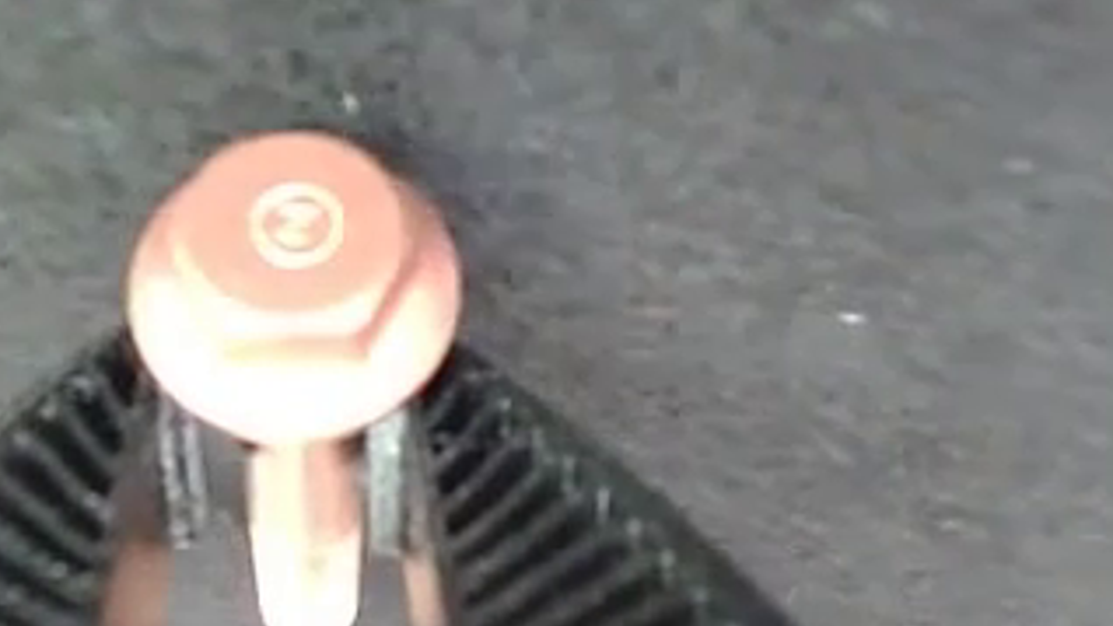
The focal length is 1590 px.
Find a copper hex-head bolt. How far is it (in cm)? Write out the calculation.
Position in the image: (295, 278)
Endpoints: (130, 327), (381, 416)
Apparent size = √((381 - 130)² + (416 - 327)²) = 266 px
Physical size ≈ 1.8 cm
Distance from the camera = focal length × physical size / apparent size = 1590 × 1.8 / 266 = 10.8 cm
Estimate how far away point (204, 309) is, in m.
0.10
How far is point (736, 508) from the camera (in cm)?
13.1
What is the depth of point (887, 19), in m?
0.09
